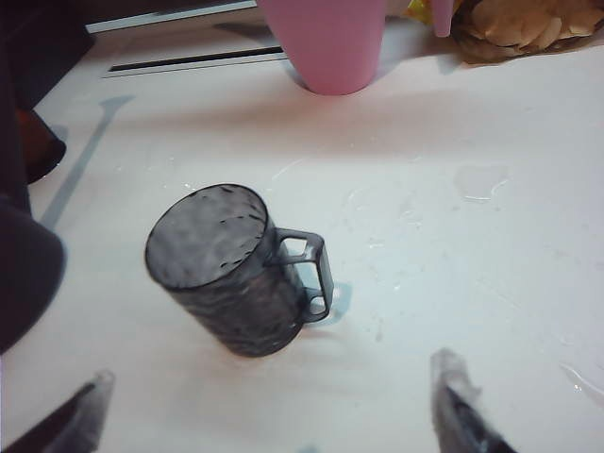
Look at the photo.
L/R of the cup w.r.t. gripper: Left
forward distance from the jaw tips along the approach axis to the cup: 116 mm
